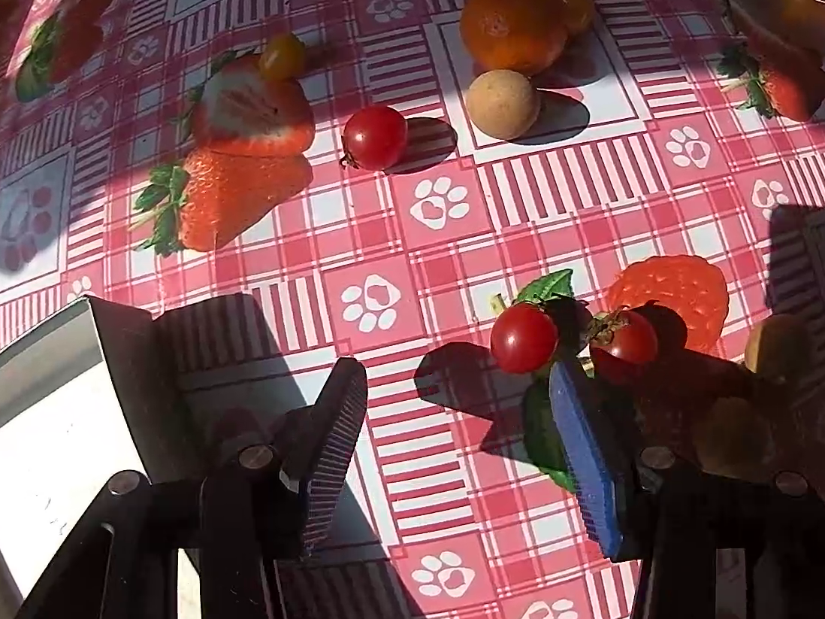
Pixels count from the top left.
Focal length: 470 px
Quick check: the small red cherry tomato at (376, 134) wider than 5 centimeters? Nope.
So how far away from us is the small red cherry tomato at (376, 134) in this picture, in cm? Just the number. 14.3
